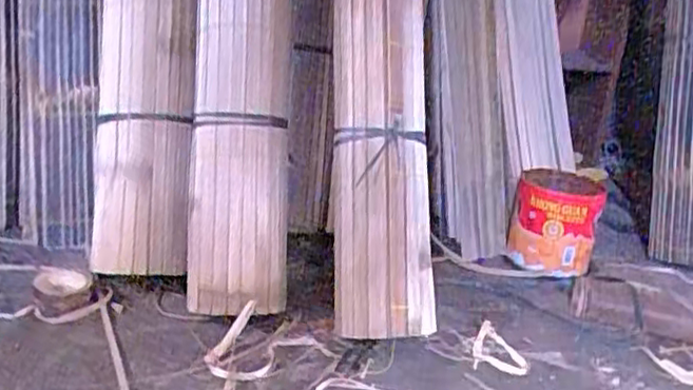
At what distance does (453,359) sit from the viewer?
0.942 meters

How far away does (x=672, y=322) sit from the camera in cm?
111.8

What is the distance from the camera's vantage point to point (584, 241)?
1.259 metres

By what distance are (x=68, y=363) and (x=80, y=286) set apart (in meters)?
0.146

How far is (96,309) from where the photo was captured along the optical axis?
0.978 m

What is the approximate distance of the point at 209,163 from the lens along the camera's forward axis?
3.319 ft

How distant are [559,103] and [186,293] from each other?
762 mm

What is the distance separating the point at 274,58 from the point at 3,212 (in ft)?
1.739

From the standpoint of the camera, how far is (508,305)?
117.3 centimetres

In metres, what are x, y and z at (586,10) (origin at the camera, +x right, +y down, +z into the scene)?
(0.522, -0.402, 1.552)

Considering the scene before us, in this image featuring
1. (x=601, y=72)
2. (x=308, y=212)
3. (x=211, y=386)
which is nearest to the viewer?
(x=211, y=386)

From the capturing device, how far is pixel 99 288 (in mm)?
1024

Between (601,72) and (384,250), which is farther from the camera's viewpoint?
(601,72)

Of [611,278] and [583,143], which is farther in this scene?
[583,143]

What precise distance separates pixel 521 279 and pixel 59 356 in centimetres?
73.6

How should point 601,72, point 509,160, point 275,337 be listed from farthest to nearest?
point 601,72, point 509,160, point 275,337

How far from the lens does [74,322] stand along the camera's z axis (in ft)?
3.124

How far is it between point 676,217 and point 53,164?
1.120 meters

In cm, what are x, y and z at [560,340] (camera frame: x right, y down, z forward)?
(31.3, 21.3, 104.0)

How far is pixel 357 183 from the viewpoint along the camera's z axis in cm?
106.1

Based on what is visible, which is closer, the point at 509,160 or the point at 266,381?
the point at 266,381

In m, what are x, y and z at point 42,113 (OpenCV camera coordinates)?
(-0.500, -0.135, 1.177)

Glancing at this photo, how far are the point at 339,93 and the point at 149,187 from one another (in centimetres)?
36.4
